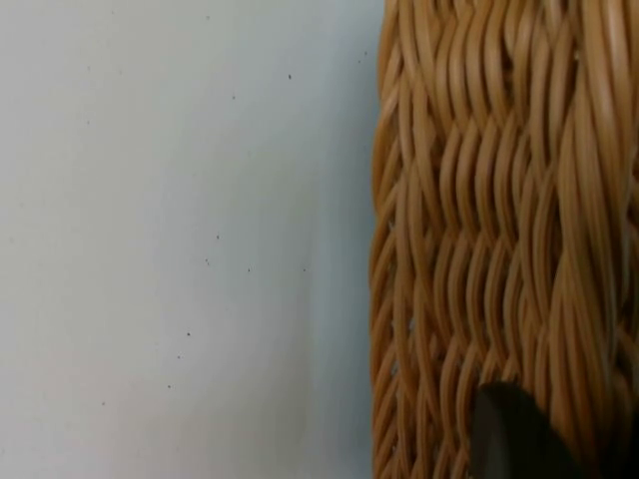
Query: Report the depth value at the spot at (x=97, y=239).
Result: around 184 mm
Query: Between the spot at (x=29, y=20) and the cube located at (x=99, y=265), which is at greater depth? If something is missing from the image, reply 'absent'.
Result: absent
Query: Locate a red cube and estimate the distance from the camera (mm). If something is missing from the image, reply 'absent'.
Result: absent
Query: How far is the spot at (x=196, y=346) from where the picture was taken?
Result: around 214 mm
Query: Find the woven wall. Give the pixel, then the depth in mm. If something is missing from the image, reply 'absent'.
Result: (x=479, y=248), 132 mm
